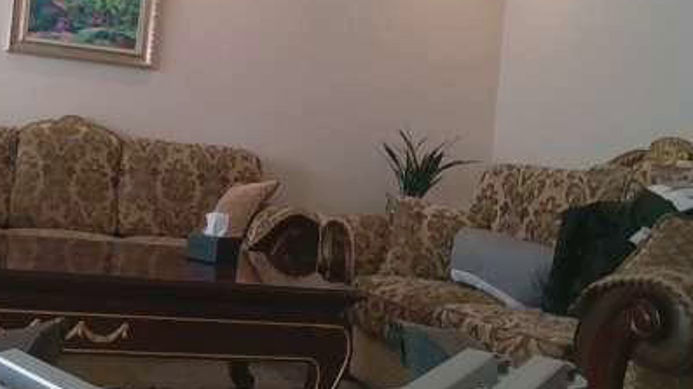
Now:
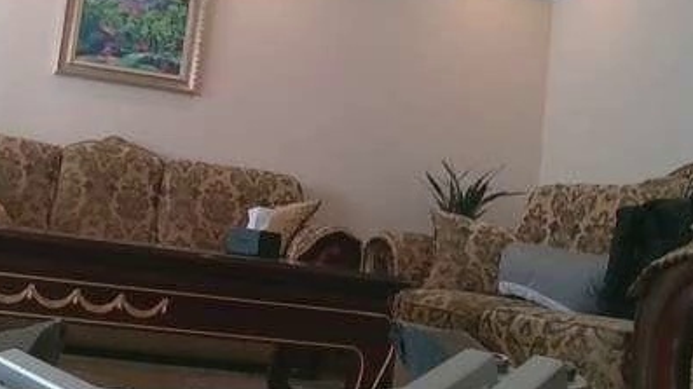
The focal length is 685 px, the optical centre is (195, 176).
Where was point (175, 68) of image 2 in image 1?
[131, 43]
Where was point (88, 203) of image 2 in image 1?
[46, 187]
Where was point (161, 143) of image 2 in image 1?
[119, 121]
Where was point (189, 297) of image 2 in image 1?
[148, 320]
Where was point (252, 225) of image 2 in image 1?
[210, 231]
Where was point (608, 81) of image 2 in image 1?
[560, 49]
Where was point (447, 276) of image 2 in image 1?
[402, 262]
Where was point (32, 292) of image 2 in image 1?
out of view
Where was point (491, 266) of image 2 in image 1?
[444, 250]
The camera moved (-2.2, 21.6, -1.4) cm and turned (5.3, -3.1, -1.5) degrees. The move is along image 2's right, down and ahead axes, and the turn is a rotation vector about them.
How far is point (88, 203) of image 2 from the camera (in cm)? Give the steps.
Match in image 1: (46, 187)
Lens distortion: small
With the camera's turn undone = (46, 187) rotated by (-5.3, 3.1, 1.5) degrees = (83, 247)
Parallax in y = 247 - 203 = 44 px
Pixels from centre = 247 - 176 = 71 px
Depth = (focal length * move down - pixels from centre * move ahead) / parallax = (685 * 21.6 - 71 * (-1.4)) / 44 = (14796 - (-99.4)) / 44 = 14895.4 / 44 = 338.5 cm
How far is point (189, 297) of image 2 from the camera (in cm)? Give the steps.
Match in image 1: (148, 320)
Lens distortion: small
With the camera's turn undone = (148, 320) rotated by (-5.3, 3.1, 1.5) degrees = (180, 386)
Parallax in y = 386 - 297 = 89 px
Pixels from centre = 386 - 176 = 210 px
Depth = (focal length * move down - pixels from centre * move ahead) / parallax = (685 * 21.6 - 210 * (-1.4)) / 89 = (14796 - (-294)) / 89 = 15090 / 89 = 169.6 cm
